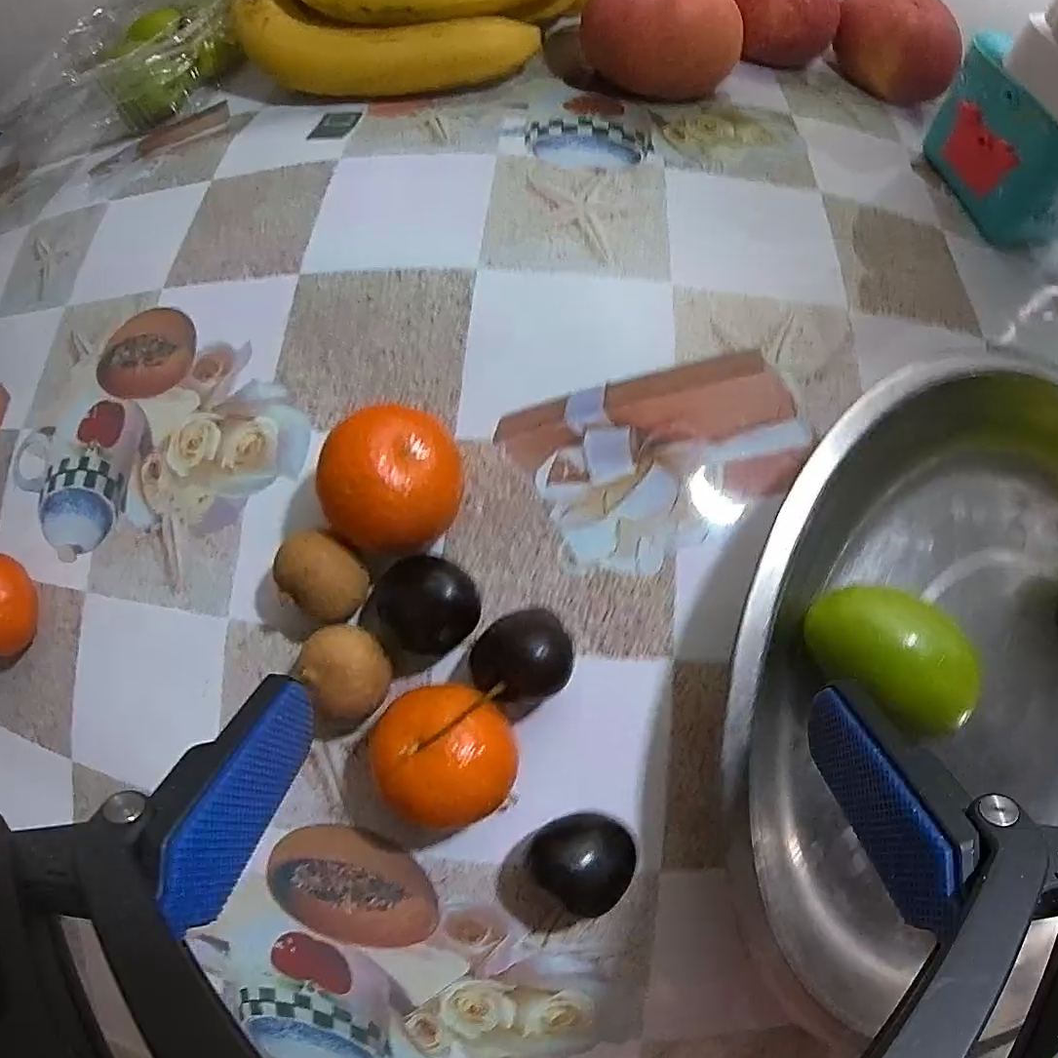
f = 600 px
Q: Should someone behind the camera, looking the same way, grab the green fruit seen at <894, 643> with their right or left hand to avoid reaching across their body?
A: right
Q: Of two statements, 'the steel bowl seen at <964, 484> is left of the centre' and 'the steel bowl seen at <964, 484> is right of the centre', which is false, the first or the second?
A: the first
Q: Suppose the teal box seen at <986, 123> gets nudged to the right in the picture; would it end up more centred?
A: no
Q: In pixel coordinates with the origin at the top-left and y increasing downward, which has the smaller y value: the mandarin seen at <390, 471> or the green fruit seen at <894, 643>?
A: the mandarin
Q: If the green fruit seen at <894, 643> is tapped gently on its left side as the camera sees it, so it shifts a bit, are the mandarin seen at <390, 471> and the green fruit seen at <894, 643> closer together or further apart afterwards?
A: further apart
